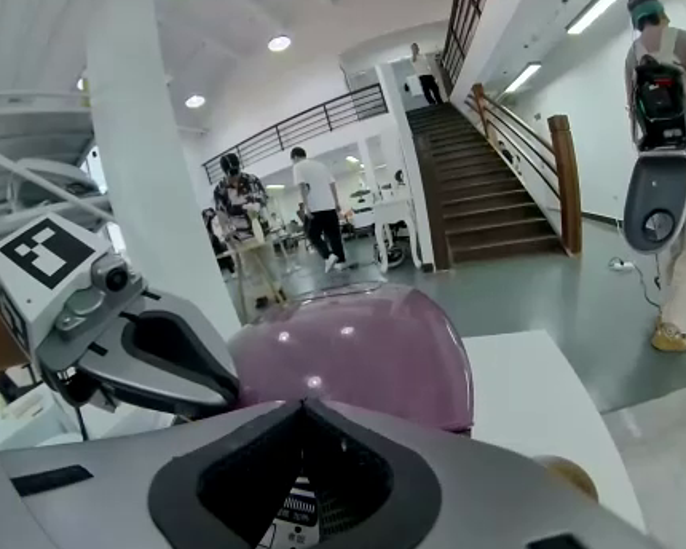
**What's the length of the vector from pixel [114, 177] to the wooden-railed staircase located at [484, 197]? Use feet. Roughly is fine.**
11 ft

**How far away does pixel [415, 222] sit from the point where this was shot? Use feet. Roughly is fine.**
8 ft

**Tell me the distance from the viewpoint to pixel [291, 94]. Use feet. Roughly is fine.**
19 ft

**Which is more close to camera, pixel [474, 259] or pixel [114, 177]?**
Pixel [114, 177]

